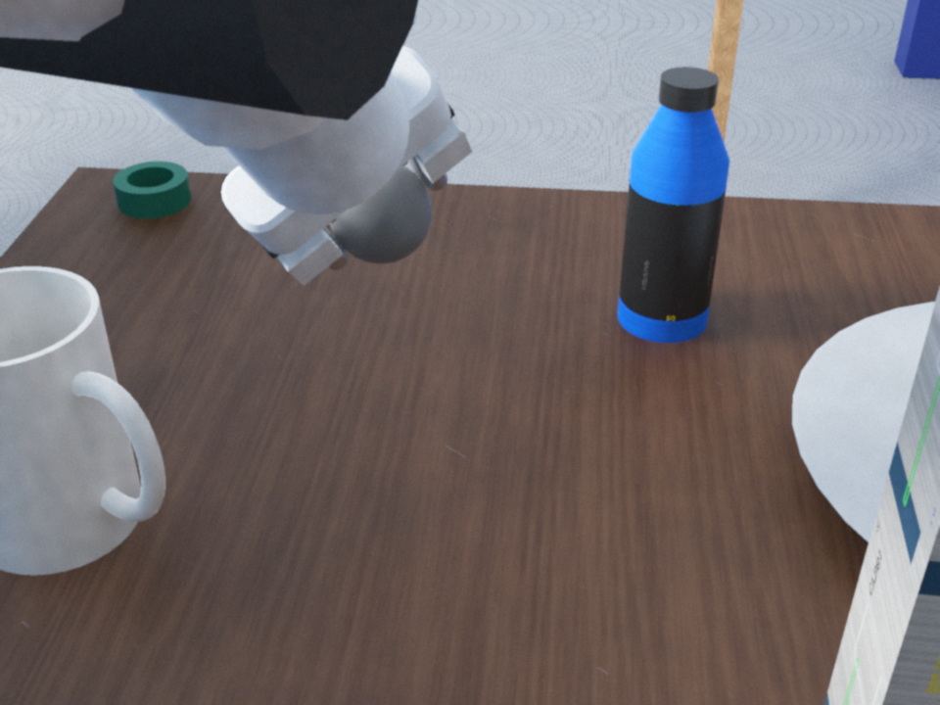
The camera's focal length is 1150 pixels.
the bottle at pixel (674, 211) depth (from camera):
61.3 centimetres
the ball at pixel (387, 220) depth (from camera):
45.3 centimetres
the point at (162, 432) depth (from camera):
59.6 centimetres
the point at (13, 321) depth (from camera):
52.2 centimetres
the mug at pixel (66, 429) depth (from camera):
47.9 centimetres
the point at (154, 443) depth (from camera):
47.3 centimetres
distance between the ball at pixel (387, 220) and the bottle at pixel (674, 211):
21.5 centimetres
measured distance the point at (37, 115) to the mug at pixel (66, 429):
248.0 centimetres
